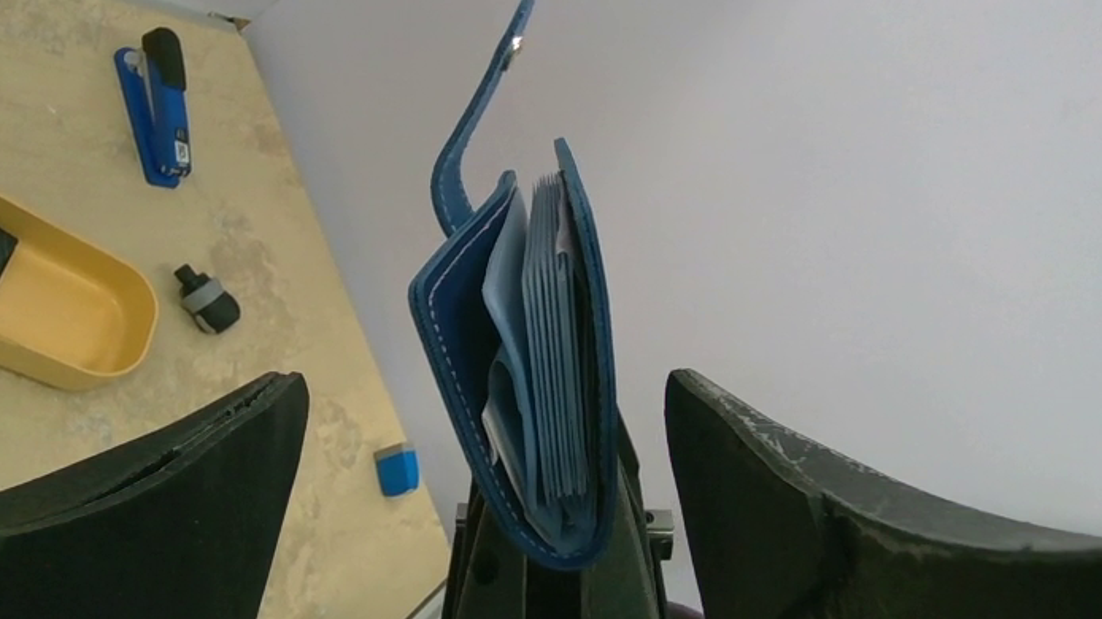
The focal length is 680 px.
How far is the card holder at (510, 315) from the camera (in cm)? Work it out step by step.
True size ≈ 3.7 cm
Edges: (410, 305), (603, 275)
Size in pixels = √((603 - 410)² + (305 - 275)²) = 195 px
Distance = focal length × true size / size in pixels = 680 × 3.7 / 195 = 12.9 cm
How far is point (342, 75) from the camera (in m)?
0.842
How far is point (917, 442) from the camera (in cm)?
64.8
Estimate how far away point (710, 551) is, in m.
0.113
